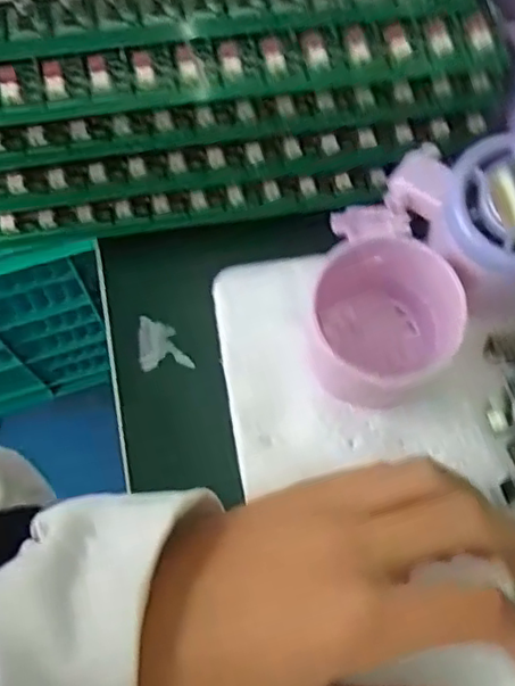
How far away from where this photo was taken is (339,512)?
0.799ft

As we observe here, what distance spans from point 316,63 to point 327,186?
2.31 inches

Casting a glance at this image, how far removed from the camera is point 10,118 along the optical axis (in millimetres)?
262

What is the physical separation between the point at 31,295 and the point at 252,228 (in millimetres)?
504

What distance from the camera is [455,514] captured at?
0.24 metres

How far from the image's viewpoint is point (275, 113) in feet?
0.93

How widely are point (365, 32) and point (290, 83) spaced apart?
35 mm

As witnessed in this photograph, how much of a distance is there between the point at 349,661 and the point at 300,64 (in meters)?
0.21

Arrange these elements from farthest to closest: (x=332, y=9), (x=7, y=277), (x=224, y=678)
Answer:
(x=7, y=277), (x=332, y=9), (x=224, y=678)

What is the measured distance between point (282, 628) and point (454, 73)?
0.21 m

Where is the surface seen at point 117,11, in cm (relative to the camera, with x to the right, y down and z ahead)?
(-5.0, -12.0, 26.9)

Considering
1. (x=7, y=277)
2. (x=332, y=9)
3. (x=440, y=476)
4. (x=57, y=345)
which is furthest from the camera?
(x=57, y=345)

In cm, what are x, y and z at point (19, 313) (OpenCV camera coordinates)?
(-25.5, -3.1, 79.2)

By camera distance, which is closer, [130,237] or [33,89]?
[33,89]

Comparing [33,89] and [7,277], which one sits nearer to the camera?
[33,89]

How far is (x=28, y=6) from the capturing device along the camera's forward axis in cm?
26.6

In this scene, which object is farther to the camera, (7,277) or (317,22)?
(7,277)

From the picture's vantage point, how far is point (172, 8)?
0.27 meters

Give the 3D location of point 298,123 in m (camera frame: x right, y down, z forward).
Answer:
(0.016, -0.086, 0.288)

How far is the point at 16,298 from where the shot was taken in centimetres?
75.8

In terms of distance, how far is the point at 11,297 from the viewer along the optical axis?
2.466 ft

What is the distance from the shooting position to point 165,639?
0.23 m

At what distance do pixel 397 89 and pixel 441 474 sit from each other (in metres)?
0.15
